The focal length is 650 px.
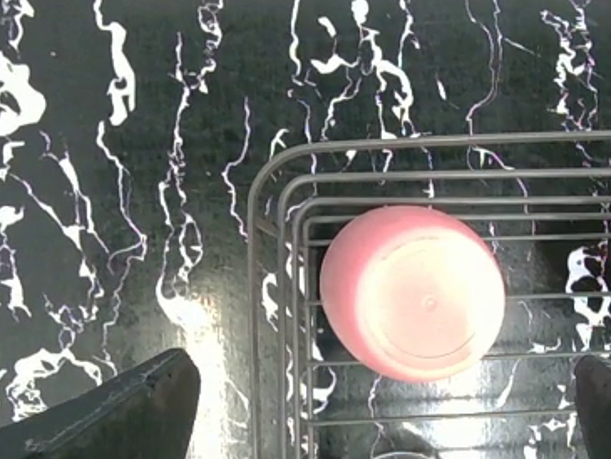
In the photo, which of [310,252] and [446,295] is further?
[310,252]

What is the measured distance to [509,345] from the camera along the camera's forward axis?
0.34m

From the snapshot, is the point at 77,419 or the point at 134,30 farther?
the point at 134,30

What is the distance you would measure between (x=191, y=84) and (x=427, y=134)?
0.415 feet

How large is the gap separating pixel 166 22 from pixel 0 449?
1.005 ft

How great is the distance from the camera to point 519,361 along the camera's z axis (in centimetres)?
34.0

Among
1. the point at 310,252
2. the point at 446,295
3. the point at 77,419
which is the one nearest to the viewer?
the point at 77,419

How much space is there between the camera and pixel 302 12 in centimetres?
35.8

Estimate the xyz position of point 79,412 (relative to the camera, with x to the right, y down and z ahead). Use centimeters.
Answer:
(-3.4, 2.8, 10.3)

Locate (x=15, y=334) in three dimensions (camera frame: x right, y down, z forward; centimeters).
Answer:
(-14.8, 5.5, 35.5)

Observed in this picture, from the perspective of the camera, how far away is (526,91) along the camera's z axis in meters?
0.35

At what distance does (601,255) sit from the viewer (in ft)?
1.12

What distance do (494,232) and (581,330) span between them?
0.07 metres

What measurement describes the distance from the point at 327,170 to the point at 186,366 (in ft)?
0.72

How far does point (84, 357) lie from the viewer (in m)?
0.35

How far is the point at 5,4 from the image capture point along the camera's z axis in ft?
1.20

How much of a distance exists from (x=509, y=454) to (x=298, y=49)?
0.25 m

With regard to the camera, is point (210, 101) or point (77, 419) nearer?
point (77, 419)

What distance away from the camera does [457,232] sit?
0.22m

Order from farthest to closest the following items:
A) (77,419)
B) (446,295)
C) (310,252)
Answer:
1. (310,252)
2. (446,295)
3. (77,419)

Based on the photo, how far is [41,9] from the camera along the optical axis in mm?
365

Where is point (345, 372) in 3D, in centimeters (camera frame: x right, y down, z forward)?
(2.2, 7.6, 34.5)
